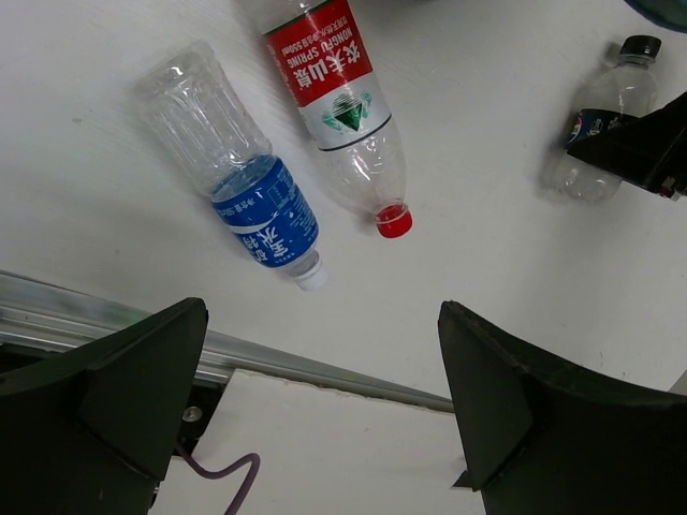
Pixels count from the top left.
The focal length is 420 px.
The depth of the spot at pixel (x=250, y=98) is 330 mm.
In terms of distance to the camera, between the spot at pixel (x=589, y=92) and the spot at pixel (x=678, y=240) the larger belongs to the spot at pixel (x=678, y=240).
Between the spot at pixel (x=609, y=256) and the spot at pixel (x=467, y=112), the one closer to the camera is the spot at pixel (x=467, y=112).
